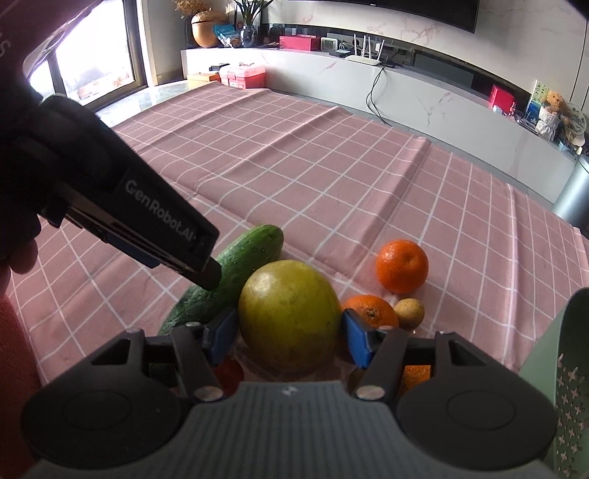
Question: Tell me the distance from the viewpoint to the spot at (x=214, y=123). No need to be exact.
Answer: 0.41 m

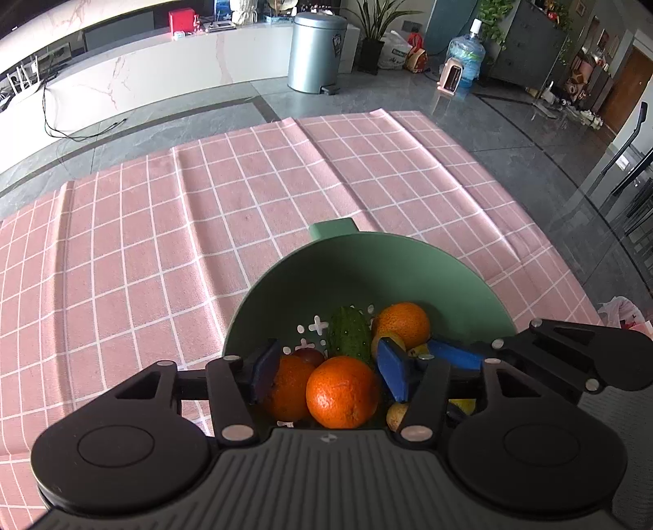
Question: Tell me the distance from the viewpoint to the spot at (x=341, y=127). No need to be exact.
Answer: 0.42 m

